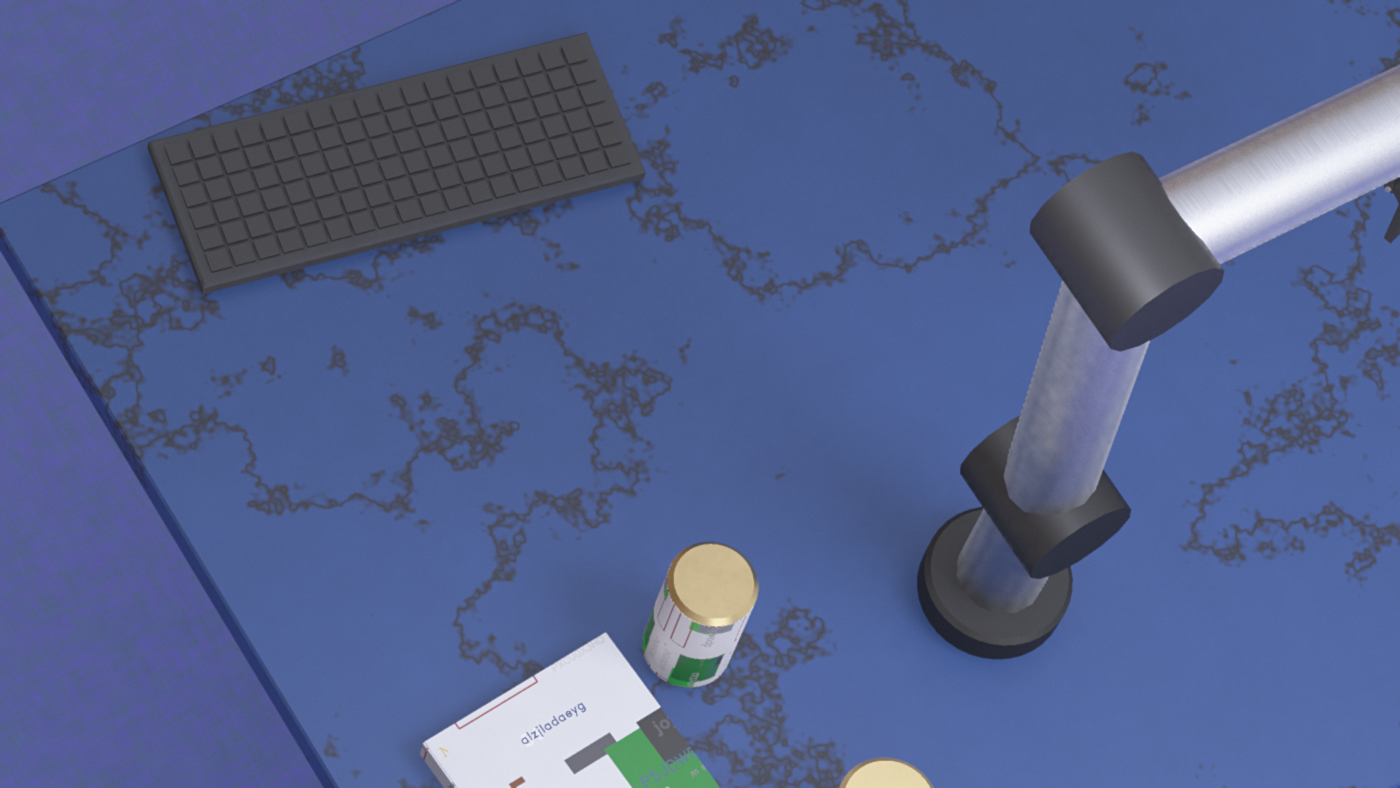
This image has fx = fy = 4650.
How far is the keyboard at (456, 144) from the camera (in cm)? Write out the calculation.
True span ≈ 35.7 cm
Opposite edges: (174, 218), (615, 103)
Span in pixels = sqrt((615 - 174)^2 + (218 - 103)^2) = 456 px
Depth = focal length * true span / span in pixels = 4650 * 35.7 / 456 = 364.0 cm
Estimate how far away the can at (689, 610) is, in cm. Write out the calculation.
True span ≈ 6.4 cm
Opposite edges: (658, 598), (741, 631)
Span in pixels = sqrt((741 - 658)^2 + (631 - 598)^2) = 89 px
Depth = focal length * true span / span in pixels = 4650 * 6.4 / 89 = 334.4 cm
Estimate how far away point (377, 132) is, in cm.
354.1
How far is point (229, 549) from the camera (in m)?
3.386
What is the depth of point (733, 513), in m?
3.468
